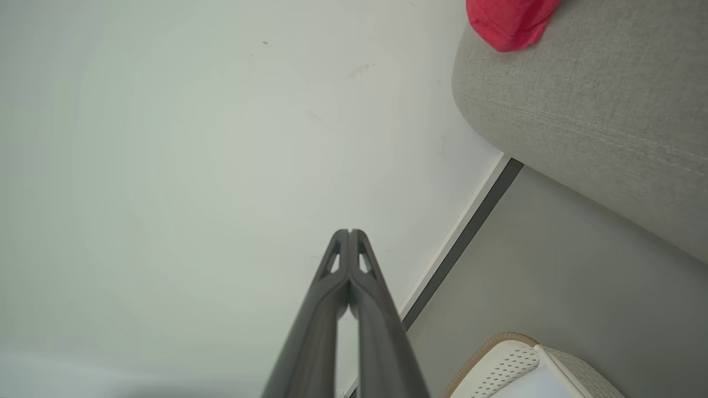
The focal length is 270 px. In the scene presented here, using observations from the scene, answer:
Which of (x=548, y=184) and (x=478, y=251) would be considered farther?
(x=478, y=251)

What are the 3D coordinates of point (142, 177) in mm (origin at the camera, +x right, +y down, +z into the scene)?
(-420, -88, 532)

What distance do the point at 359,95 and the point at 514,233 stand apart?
45.3 centimetres

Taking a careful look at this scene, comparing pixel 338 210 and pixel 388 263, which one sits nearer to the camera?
pixel 338 210

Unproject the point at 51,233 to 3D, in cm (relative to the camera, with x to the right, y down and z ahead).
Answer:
(-66.5, 2.9, 56.2)

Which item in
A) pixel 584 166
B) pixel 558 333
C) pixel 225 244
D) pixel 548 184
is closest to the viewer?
pixel 584 166

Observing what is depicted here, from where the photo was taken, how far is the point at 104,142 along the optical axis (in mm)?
491

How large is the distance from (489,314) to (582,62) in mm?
553

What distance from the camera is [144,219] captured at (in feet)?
1.896

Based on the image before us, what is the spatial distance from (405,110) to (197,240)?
0.543m

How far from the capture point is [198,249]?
0.631m

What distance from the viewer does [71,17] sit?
389mm

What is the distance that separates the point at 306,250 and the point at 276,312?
0.231 meters

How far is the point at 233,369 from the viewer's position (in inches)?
34.31

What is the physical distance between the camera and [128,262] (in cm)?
62.5

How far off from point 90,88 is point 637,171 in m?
0.725

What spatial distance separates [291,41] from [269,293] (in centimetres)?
58.4

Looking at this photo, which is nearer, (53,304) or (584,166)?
(584,166)

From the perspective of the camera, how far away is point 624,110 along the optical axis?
15.5 cm

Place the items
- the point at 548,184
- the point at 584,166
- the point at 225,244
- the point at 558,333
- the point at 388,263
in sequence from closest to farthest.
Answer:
the point at 584,166 → the point at 558,333 → the point at 548,184 → the point at 225,244 → the point at 388,263

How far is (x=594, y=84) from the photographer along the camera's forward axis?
0.171 meters

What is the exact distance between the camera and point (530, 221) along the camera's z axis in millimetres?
564

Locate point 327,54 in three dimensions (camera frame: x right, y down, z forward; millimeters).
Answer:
(-41, -293, 466)
